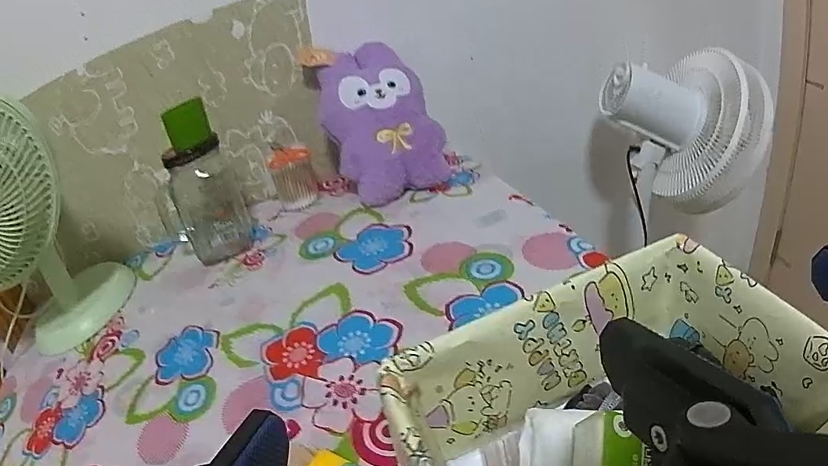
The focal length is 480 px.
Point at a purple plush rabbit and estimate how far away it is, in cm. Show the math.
Location: (374, 113)
Endpoints: (336, 141), (425, 104)
Size in the image = √((425 - 336)² + (141 - 104)²) = 96 px
Real size ≈ 11.8 cm
Depth = focal length × real size / size in the image = 480 × 11.8 / 96 = 59.0 cm
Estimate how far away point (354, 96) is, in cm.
54.1
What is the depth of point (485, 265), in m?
0.437
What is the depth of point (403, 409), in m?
0.191
